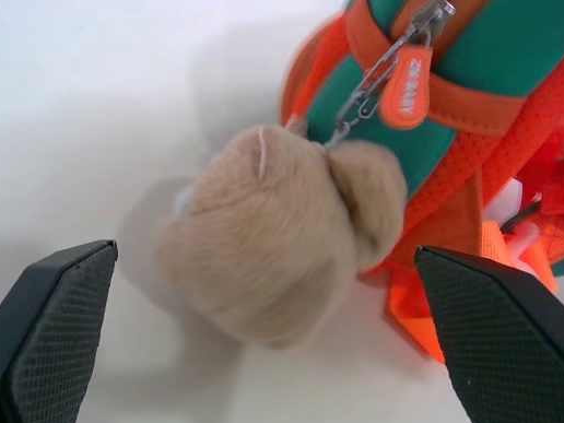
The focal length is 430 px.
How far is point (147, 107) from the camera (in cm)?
20.4
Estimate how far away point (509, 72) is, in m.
0.118
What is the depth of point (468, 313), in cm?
8.3
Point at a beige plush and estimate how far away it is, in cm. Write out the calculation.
Position in the image: (269, 234)
Edges: (199, 313), (360, 141)
Size in the image = √((360 − 199)² + (313 − 141)²) = 236 px
True size ≈ 7.3 cm
Depth = focal length × true size ÷ size in the image = 430 × 7.3 ÷ 236 = 13.3 cm
